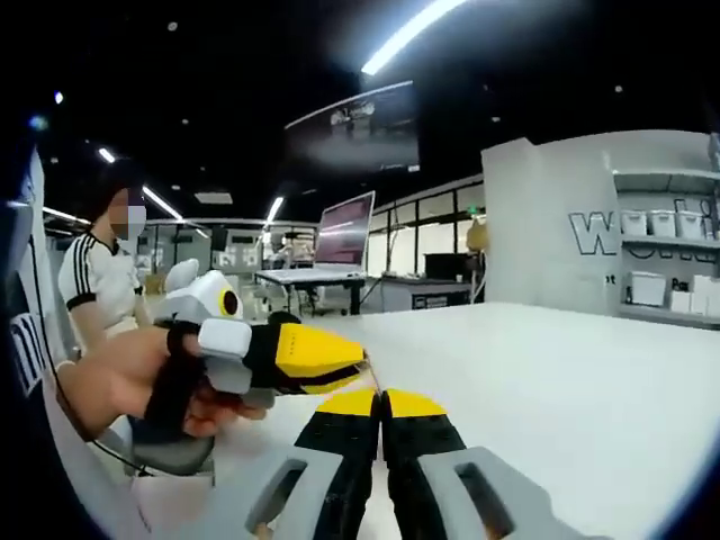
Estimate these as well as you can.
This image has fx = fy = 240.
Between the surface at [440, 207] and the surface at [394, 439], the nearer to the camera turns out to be the surface at [394, 439].
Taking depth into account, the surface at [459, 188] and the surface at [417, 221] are 1.13 m apart.
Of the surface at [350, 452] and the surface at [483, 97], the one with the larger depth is the surface at [483, 97].
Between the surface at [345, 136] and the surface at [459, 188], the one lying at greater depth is the surface at [459, 188].
